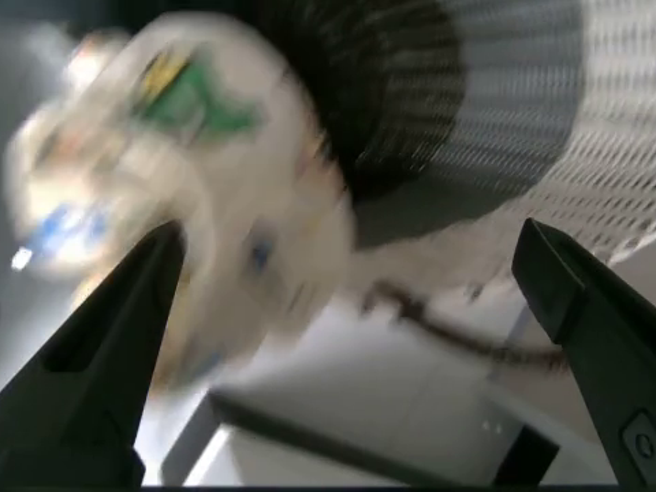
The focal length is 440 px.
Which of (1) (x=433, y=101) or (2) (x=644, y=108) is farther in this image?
(1) (x=433, y=101)

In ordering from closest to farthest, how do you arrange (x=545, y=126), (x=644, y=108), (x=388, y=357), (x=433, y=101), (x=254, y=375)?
(x=644, y=108) → (x=545, y=126) → (x=433, y=101) → (x=254, y=375) → (x=388, y=357)

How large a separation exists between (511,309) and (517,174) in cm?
53.9

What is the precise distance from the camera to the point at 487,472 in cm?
107.4

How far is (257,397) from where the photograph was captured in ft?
2.412

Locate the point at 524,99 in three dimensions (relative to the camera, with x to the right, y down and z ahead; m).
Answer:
(0.219, -0.164, 0.494)

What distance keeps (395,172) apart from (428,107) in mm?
96

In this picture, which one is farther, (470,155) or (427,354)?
(427,354)

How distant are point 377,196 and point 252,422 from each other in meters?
0.412

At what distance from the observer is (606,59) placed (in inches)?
16.34

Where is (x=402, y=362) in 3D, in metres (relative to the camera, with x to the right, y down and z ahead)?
(0.143, 0.226, 0.855)

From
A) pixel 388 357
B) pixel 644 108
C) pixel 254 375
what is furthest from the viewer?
pixel 388 357

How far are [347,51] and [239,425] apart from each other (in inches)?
22.04

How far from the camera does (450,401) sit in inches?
37.35

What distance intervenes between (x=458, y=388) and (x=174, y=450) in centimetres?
58.7

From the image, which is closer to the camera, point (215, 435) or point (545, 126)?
point (545, 126)

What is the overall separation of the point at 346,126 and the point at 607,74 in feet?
1.021

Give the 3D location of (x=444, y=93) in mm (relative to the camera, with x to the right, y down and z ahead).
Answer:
(150, -197, 570)

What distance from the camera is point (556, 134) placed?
46.4 cm

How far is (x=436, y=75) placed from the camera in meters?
0.564

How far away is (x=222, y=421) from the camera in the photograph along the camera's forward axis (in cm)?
66.1

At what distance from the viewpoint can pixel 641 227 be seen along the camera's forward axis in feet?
1.062

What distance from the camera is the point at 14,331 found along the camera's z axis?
539mm
